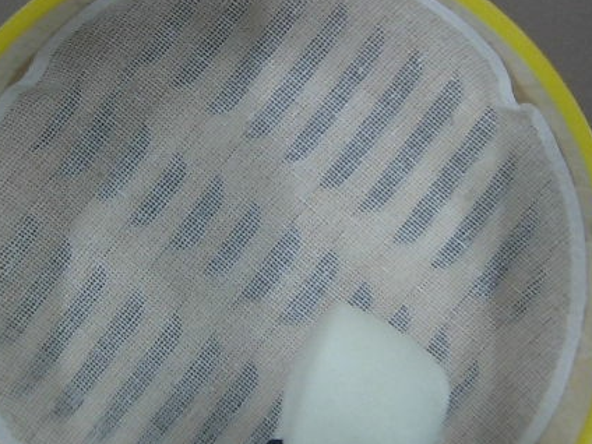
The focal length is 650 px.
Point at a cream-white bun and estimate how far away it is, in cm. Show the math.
Position in the image: (365, 391)
Edges: (288, 376), (443, 423)
Span in the image = sqrt((443 - 288)^2 + (423 - 376)^2) = 162 px
Physical span: about 4.1 cm
Distance from the camera = focal length * physical span / span in the image = 650 * 4.1 / 162 = 16.5 cm
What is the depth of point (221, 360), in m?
0.233
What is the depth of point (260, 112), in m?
0.229
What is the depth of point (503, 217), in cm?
22.4
